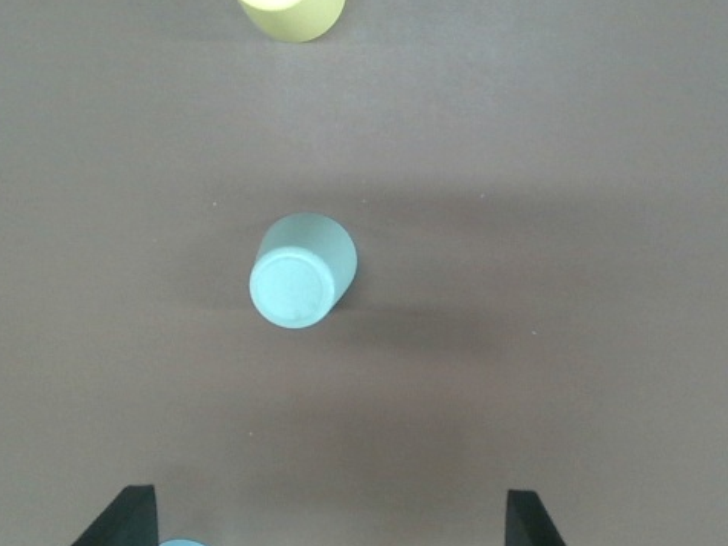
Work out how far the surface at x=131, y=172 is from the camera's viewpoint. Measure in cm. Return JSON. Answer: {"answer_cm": 46.2}
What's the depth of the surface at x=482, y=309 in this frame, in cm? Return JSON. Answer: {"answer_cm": 47.3}
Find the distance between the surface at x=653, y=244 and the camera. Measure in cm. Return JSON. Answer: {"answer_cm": 45.0}
